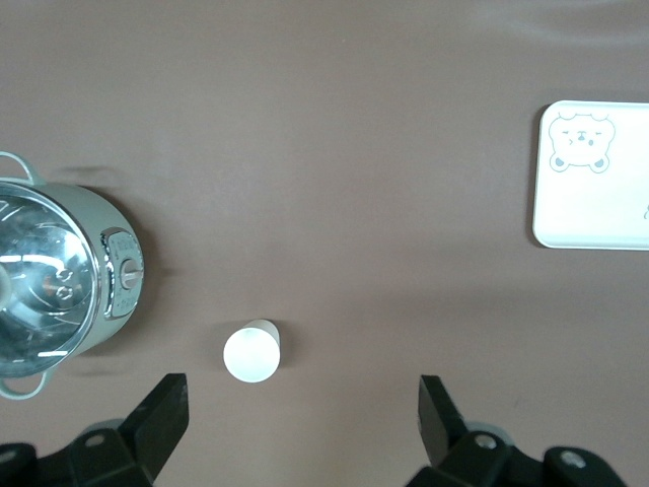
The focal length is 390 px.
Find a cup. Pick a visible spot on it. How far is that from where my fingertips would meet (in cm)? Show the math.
Where the fingertips would meet: at (303, 396), depth ≈ 16.4 cm
Cup: at (250, 351), depth ≈ 52.6 cm
Ahead = object depth - fingertip depth = 52.6 - 16.4 = 36.2 cm
Right of the fingertips ≈ -9.2 cm
Down from the fingertips ≈ 7.6 cm
Straight-line distance = √(ahead² + right² + down²) = √(36.2² + (-9.2)² + 7.6²) = 38.1 cm
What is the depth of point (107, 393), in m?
0.623
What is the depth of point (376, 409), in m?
0.631
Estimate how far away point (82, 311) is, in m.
0.510
